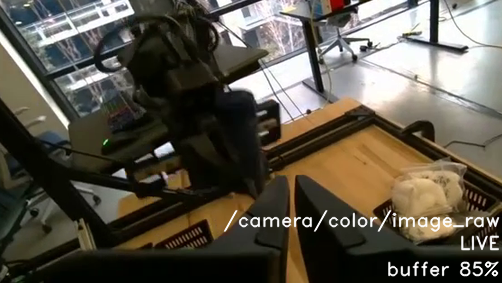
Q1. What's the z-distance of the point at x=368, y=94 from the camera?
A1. 8.4 ft

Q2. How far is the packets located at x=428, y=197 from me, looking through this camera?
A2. 1.5 ft

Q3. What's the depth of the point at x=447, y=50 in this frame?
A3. 9.1 ft

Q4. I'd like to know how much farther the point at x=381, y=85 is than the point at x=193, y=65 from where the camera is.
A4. 7.5 ft

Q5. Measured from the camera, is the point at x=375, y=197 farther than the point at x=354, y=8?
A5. no

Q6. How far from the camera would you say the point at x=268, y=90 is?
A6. 10.6 ft

